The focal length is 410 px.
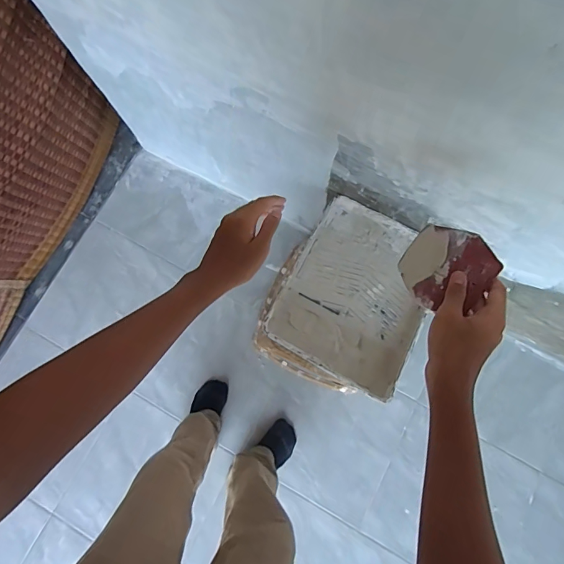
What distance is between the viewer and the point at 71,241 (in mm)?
1390

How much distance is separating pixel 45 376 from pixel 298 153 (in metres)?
0.628

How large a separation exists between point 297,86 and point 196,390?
0.977 metres

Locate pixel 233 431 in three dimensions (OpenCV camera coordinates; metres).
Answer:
(-0.144, 0.440, 1.278)

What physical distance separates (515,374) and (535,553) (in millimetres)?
475

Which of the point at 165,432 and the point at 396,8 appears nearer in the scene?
the point at 396,8

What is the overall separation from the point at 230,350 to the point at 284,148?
0.690m

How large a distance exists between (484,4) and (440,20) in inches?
1.62

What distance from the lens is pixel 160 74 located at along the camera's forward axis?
0.800 meters

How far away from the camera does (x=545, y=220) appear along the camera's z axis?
57.2 cm

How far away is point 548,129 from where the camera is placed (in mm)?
416

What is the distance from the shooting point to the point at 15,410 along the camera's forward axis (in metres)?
0.338

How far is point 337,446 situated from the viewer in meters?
1.269

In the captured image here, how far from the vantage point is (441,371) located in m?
0.416

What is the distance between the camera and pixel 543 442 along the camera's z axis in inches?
49.02

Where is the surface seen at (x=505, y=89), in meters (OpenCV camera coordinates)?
(0.225, -0.194, 0.396)

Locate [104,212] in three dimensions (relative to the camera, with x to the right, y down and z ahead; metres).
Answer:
(-0.599, -0.239, 1.366)

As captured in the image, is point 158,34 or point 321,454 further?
point 321,454

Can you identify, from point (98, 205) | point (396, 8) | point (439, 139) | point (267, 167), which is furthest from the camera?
point (98, 205)

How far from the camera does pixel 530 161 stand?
18.90 inches

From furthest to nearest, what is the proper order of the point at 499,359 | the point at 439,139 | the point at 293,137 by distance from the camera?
the point at 499,359 → the point at 293,137 → the point at 439,139

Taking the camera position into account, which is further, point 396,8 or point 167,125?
point 167,125

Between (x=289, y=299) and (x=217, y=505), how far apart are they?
0.741 m
